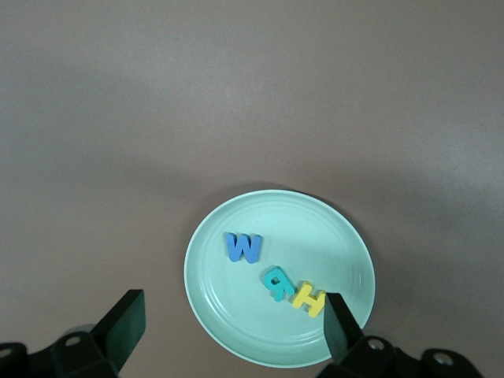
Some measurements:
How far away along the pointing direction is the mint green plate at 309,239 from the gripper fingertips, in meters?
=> 0.162m
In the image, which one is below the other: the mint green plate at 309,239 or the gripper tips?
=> The gripper tips
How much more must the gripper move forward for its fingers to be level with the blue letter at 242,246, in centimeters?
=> 16.9cm
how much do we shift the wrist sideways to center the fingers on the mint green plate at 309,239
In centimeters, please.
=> Right by 6.8cm
